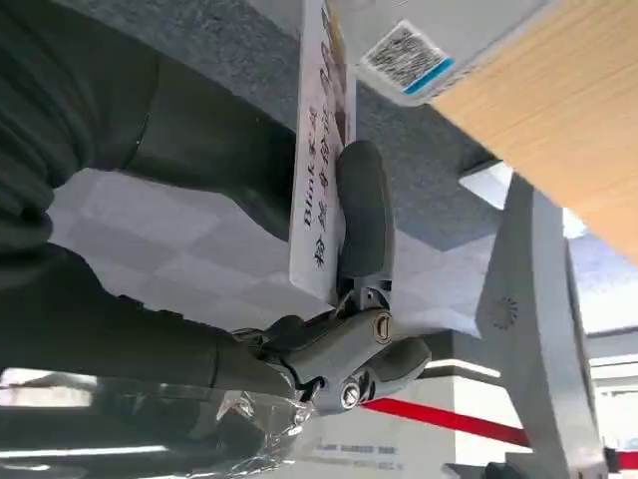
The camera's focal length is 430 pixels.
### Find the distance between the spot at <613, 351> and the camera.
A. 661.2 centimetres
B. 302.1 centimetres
B. 302.1 centimetres

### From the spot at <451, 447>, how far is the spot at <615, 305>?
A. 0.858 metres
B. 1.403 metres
B. 1.403 metres

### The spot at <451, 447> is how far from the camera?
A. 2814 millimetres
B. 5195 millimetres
A. 2814 millimetres

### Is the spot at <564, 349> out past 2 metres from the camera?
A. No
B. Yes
A. No

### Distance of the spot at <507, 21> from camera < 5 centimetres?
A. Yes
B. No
B. No

